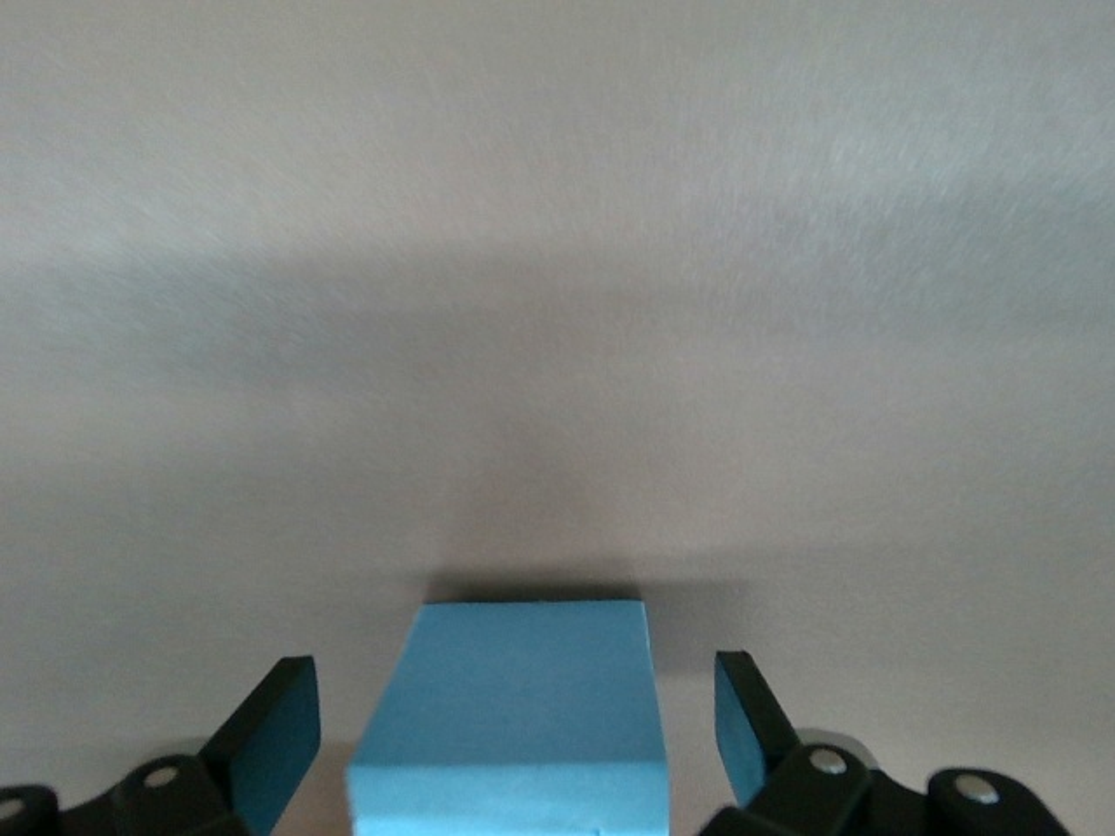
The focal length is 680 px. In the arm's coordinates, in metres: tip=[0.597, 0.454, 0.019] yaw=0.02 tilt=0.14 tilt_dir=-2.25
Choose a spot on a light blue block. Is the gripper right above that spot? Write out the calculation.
Light blue block: at (514, 732)
Spot straight below the gripper: (517, 666)
Error right in the picture ≈ 0.005 m
Error up in the picture ≈ 0.010 m, ignoring height (the point only appears below the landing spot because of the viewpoint)
Picture right, in the arm's axes = (cos(yaw), sin(yaw)) = (cos(0.02), sin(0.02)) = (1.000, 0.020)
Picture up, in the arm's axes = (-sin(yaw), cos(yaw)) = (-0.020, 1.000)
Move = error right × picture right + error up × picture up = 0.005 × (1.000, 0.020) + 0.010 × (-0.020, 1.000) = (0.005, 0.010) m
New position = tip + move = (0.597, 0.454) + (0.005, 0.010) = (0.602, 0.464) m
Length of the move = √(0.005² + 0.010²) = 0.011 m
Lined up (within 0.02 m)? 0.011 < 0.02, so yes
